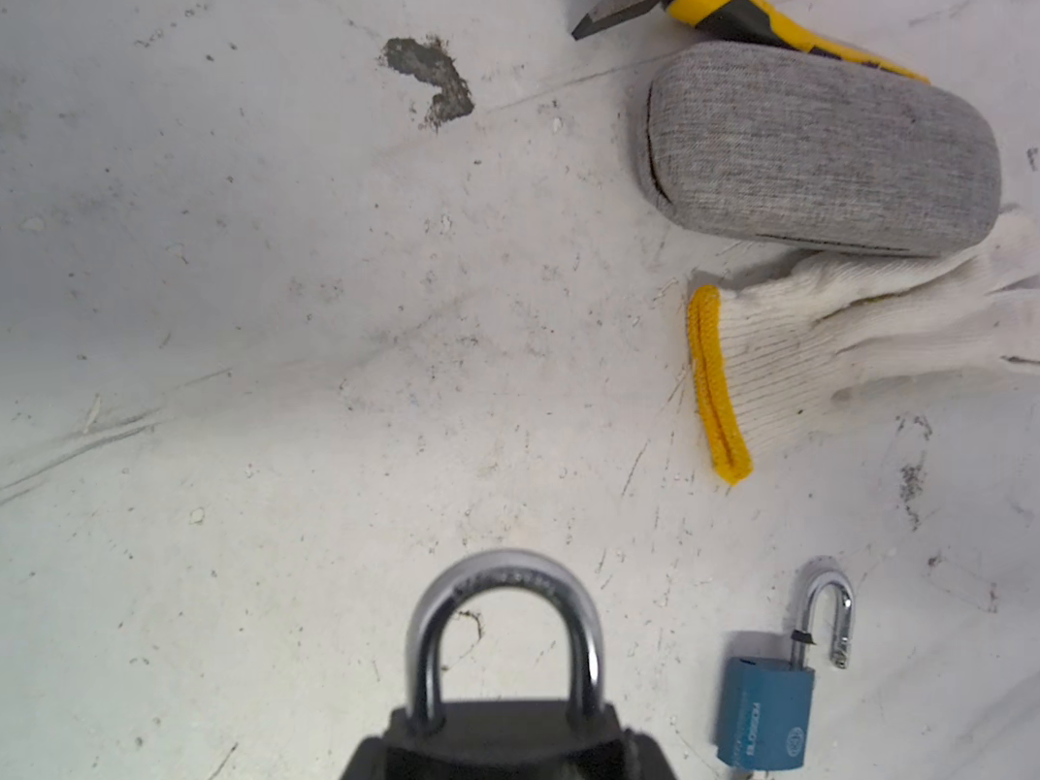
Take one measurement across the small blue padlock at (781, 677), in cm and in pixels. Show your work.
True size ≈ 8.3 cm
Endpoints: (739, 772), (832, 563)
Apparent size = √((832 − 739)² + (772 − 563)²) = 229 px
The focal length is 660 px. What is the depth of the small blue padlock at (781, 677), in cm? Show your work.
Depth = focal length × true size ÷ apparent size = 660 × 8.3 ÷ 229 = 23.9 cm
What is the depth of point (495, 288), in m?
0.219
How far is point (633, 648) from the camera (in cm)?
23.7
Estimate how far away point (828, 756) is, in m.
0.270
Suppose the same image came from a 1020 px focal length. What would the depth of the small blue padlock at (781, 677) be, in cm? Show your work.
Depth = focal length × true size ÷ apparent size = 1020 × 8.3 ÷ 229 = 37.0 cm
